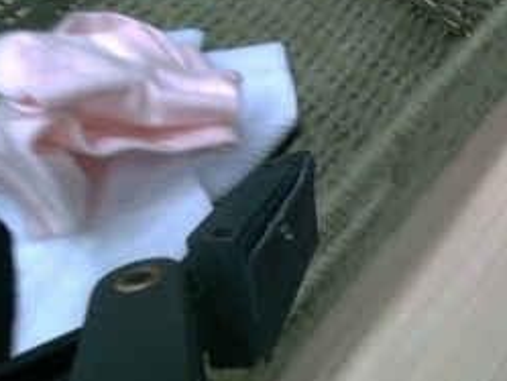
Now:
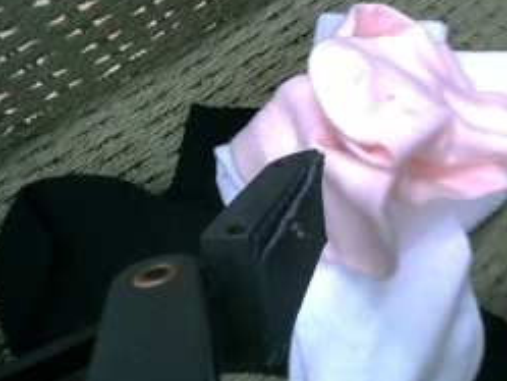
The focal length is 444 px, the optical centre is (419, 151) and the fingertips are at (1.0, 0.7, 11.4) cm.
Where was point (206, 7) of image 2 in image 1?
out of view
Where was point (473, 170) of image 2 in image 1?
[193, 130]
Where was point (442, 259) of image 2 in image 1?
[178, 214]
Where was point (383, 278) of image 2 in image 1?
[84, 229]
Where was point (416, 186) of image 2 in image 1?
[104, 139]
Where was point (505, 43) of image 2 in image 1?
[268, 41]
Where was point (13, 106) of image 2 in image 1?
out of view
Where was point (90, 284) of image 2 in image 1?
out of view
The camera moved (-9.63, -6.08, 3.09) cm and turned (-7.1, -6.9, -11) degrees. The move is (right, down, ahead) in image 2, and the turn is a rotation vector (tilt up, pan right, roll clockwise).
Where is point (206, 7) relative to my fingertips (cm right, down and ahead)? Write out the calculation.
Match in image 1: out of view, so can't triangulate
Depth ≈ 23.1 cm
Right of the camera ≈ -11.2 cm
Down from the camera ≈ -7.6 cm
From the fingertips = (right, down, depth) − fingertips = (-11.2, -7.6, 23.1) − (1.0, 0.7, 11.4) = (-12.2, -8.3, 11.7) cm
Between the fingers? no
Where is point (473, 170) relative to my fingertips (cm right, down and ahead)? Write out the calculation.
Match in image 1: (193, 130)
Lens distortion: small
With the camera's turn undone = (193, 130) rotated by (7.1, 6.9, 11) degrees = (266, 40)
Parallax in x = 266 − 473 = -207 px
Pixels from centre = 266 − 419 = -153 px
Depth = (focal length × move right − pixels from centre × move ahead) / parallax = (444 × (-9.63) − (-153) × 3.09) / (-207) = (-4275.72 − (-472.77)) / (-207) = -3802.95 / (-207) = 18.4 cm
Right of the camera = (x − centre x) × depth / focal length = (473 − 419) × 18.4 / 444 = 2.2 cm
Down from the camera = (y − centre y) × depth / focal length = (170 − 151) × 18.4 / 444 = 0.8 cm
From the fingertips = (right, down, depth) − fingertips = (2.2, 0.8, 18.4) − (1.0, 0.7, 11.4) = (1.2, 0.1, 7.0) cm
Between the fingers? no
